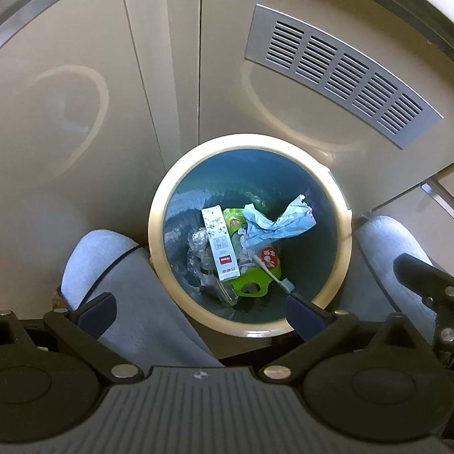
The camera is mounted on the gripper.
Held up as a printed transparency and seen from its reverse side, which side of the green wrapper would the metal vent grille be on, left or right?

left

If the image is covered over from the top downward, is the green wrapper hidden before the metal vent grille?

no

If the photo were rotated 90 degrees clockwise, would the metal vent grille appear below or above the green wrapper?

below

Would the metal vent grille lead if the metal vent grille and the green wrapper got reeled in toward the camera together?

yes

Advising a photographer using on-camera flash on two matching objects: which risks being underexposed, the metal vent grille or the green wrapper?

the green wrapper

